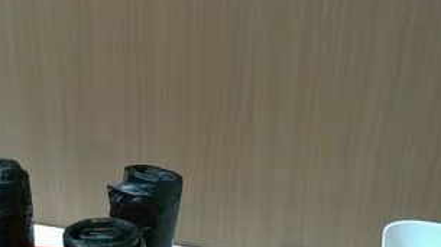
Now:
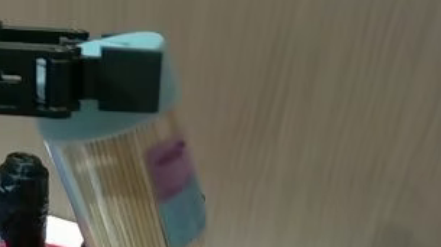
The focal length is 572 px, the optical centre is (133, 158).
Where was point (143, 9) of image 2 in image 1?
[106, 9]
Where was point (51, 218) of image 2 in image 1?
[39, 224]
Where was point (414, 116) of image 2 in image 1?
[380, 79]
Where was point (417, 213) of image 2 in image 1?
[396, 174]
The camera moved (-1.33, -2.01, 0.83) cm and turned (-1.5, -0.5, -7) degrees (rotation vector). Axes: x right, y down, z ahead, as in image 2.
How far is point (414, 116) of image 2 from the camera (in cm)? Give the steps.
Match in image 1: (380, 79)
Lens distortion: small
Without the rotation = (380, 79) rotated by (1.5, 0.5, 7) degrees = (396, 95)
Parallax in y = 95 - 116 = -21 px
Pixels from centre = 95 - 158 = -63 px
Depth = (focal length × move down - pixels from centre × move ahead) / parallax = (572 × (-2.01) - (-63) × 0.83) / (-21) = (-1149.72 - (-52.29)) / (-21) = -1097.43 / (-21) = 52.3 cm
